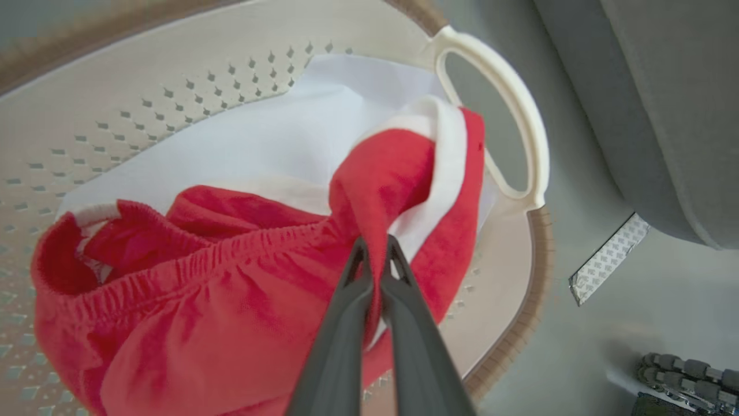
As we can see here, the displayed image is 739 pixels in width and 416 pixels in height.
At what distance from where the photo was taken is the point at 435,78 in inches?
6.79

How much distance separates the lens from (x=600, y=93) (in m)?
0.31

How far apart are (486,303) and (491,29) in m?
0.33

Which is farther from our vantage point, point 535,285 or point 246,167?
point 246,167

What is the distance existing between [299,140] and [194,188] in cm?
7.4

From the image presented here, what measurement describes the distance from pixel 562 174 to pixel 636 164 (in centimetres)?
7.7

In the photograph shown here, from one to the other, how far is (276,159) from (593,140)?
0.43 m

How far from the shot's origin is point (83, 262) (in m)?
0.16

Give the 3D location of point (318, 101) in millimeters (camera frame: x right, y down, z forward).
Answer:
(-32, -70, 198)

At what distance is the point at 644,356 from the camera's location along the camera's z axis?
14.98 inches

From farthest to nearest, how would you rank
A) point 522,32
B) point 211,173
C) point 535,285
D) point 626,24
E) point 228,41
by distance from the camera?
1. point 522,32
2. point 626,24
3. point 211,173
4. point 535,285
5. point 228,41

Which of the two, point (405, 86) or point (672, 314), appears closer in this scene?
point (405, 86)

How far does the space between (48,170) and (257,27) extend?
0.12 meters

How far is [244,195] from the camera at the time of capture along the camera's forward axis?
18.6cm

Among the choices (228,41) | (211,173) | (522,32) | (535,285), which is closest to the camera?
(228,41)

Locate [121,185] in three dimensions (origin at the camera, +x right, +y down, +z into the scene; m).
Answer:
(-0.142, -0.009, 0.161)

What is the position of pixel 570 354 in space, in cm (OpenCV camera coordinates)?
(26.4, 19.8, 35.1)

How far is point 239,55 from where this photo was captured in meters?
0.14

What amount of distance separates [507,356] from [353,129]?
17.0 centimetres

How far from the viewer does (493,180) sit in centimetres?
17.7

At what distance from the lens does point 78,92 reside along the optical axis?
112 millimetres

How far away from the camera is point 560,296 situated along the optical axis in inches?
13.97
